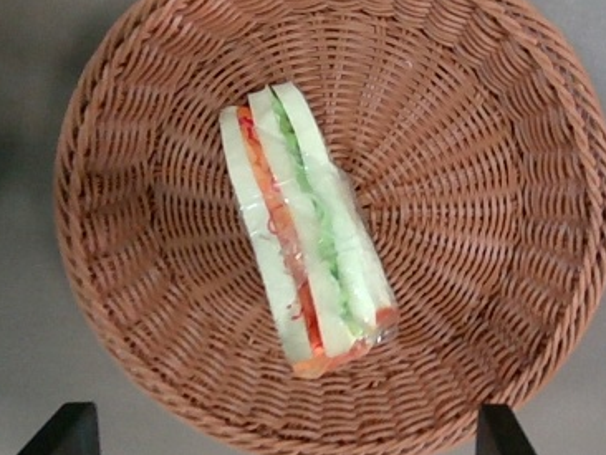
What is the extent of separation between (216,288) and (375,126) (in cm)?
13.9

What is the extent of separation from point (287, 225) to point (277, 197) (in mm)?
17

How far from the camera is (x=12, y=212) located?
0.411m

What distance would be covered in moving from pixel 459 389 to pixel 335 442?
0.259ft

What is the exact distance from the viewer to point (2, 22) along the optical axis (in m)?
0.374

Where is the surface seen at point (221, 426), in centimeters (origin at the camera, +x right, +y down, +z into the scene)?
(-4.7, 11.4, 37.6)

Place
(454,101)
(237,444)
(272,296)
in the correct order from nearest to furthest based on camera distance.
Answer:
(272,296)
(454,101)
(237,444)

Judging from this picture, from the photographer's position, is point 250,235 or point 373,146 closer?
point 250,235

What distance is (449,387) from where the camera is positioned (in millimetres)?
376

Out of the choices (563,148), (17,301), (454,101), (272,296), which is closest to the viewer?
(272,296)

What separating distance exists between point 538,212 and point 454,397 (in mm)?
118

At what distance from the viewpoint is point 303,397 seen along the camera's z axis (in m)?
0.398

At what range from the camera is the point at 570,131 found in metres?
0.306

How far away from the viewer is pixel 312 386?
40.4cm

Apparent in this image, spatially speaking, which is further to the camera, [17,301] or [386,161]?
[17,301]

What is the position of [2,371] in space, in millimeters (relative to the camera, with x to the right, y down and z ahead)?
(-203, 97, 450)

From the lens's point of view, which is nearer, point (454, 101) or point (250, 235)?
point (250, 235)

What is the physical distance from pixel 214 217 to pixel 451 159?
0.140 metres

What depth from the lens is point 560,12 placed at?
1.109 feet

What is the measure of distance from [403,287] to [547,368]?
91 mm

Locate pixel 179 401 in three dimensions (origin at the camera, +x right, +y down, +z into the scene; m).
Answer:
(-0.070, 0.099, 0.374)

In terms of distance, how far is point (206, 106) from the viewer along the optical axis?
36.3 cm

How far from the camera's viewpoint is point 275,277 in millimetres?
287
